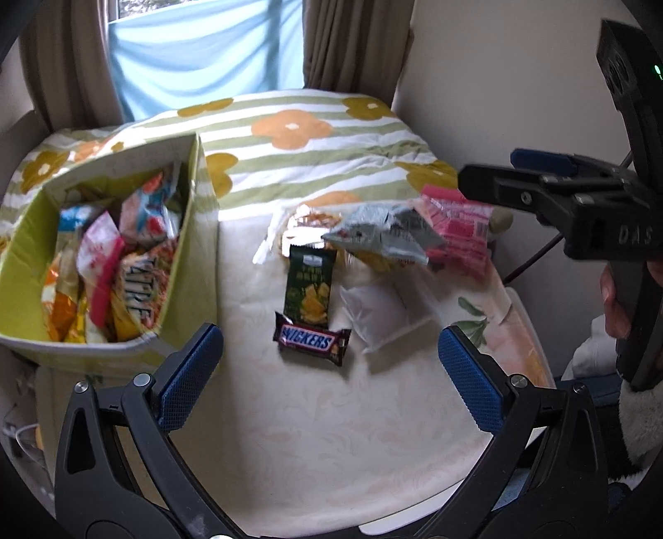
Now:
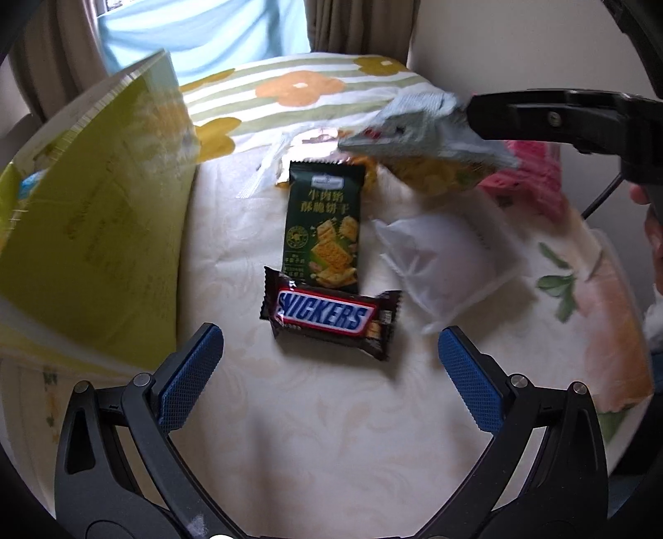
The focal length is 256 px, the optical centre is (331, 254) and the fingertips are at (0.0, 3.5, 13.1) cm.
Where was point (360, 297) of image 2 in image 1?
[328, 331]
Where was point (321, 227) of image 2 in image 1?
[307, 288]
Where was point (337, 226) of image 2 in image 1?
[316, 288]
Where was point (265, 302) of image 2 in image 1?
[276, 331]
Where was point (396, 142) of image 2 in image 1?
[356, 242]
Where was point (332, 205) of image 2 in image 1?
[314, 275]
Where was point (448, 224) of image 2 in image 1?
[382, 292]
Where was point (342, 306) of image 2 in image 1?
[318, 336]
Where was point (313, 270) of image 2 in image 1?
[302, 314]
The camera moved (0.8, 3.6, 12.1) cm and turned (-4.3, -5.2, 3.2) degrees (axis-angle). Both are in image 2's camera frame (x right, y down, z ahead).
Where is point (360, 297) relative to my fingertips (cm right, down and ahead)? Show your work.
Same point in image 1: (328, 331)
Lens distortion: too large to triangulate
Depth ≈ 14.3 cm
Right of the camera = (x − centre x) × depth / focal length = (360 − 331) × 14.3 / 256 = 1.6 cm
Down from the camera = (y − centre y) × depth / focal length = (297 − 254) × 14.3 / 256 = 2.4 cm
From the fingertips = (right, down, depth) − fingertips = (1.6, 2.4, 14.3) − (0.0, 3.5, 13.1) = (1.6, -1.1, 1.2) cm
Is that point where the fingertips would close? maybe
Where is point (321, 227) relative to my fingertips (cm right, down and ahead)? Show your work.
Same point in image 1: (307, 288)
Lens distortion: small
With the camera's turn undone = (307, 288) rotated by (4.3, 5.2, -3.2) degrees = (332, 269)
Parallax in y = 269 − 227 = 42 px
Pixels from centre = 269 − 254 = 15 px
Depth = (focal length × move down − pixels from centre × move ahead) / parallax = (256 × 3.6 − 15 × 12.1) / 42 = (921.6 − 181.5) / 42 = 740.1 / 42 = 17.6 cm
Right of the camera = (x − centre x) × depth / focal length = (321 − 331) × 17.6 / 256 = -0.7 cm
Down from the camera = (y − centre y) × depth / focal length = (227 − 254) × 17.6 / 256 = -1.9 cm
From the fingertips = (right, down, depth) − fingertips = (-0.7, -1.9, 17.6) − (0.0, 3.5, 13.1) = (-0.7, -5.4, 4.5) cm
Is that point where the fingertips would close? no
